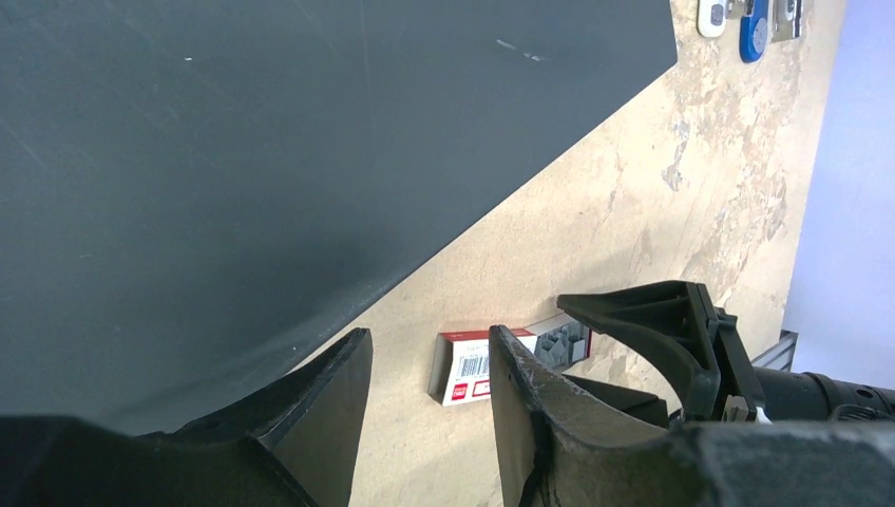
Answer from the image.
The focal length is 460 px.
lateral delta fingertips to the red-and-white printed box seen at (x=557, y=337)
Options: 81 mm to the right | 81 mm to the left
81 mm to the right
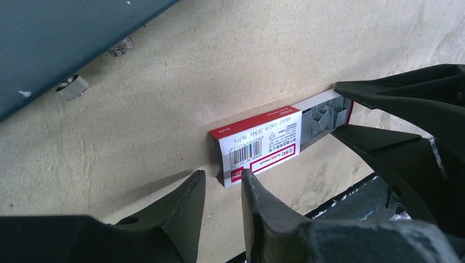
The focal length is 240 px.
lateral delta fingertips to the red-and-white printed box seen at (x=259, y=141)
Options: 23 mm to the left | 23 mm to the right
23 mm to the right
